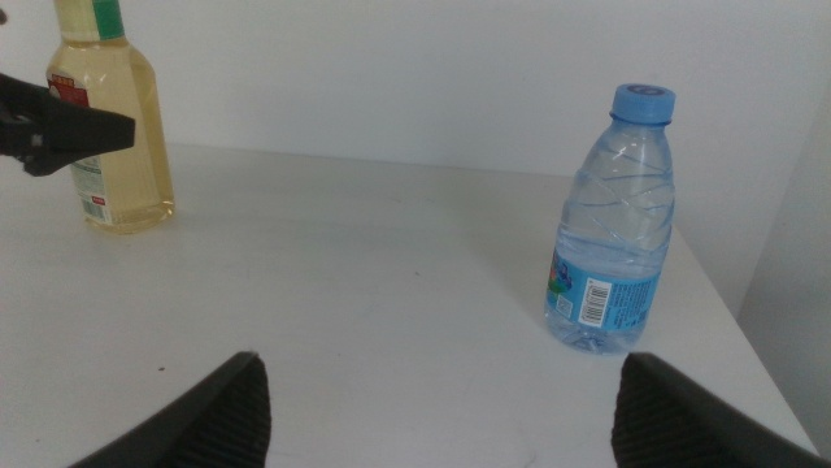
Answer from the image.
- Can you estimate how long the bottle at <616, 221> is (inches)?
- It's 6.6 inches long.
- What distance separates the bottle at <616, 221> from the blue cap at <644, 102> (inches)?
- Close to 2.7 inches.
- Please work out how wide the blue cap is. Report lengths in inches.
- It measures about 1.2 inches.
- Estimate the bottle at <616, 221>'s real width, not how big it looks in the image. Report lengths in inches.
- Around 2.5 inches, I'd say.
